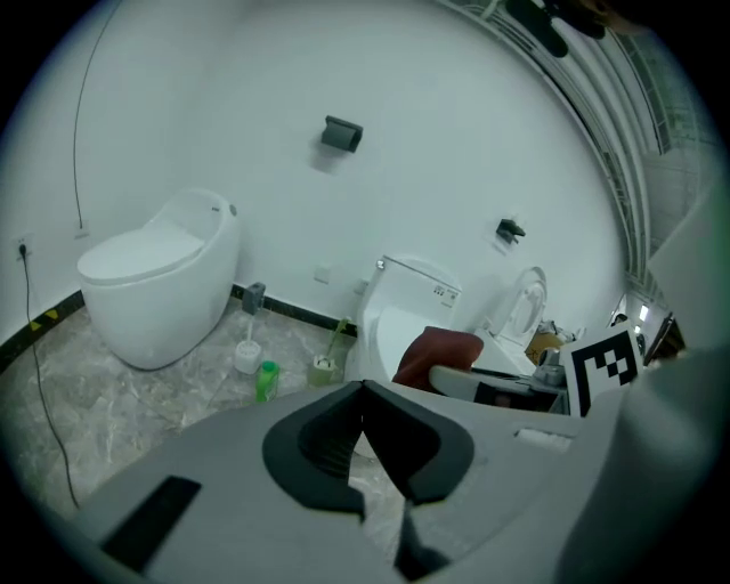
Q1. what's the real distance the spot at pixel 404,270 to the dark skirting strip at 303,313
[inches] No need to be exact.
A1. about 28in

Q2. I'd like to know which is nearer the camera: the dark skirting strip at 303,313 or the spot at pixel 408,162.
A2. the spot at pixel 408,162

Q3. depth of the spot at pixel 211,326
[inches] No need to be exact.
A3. about 26in

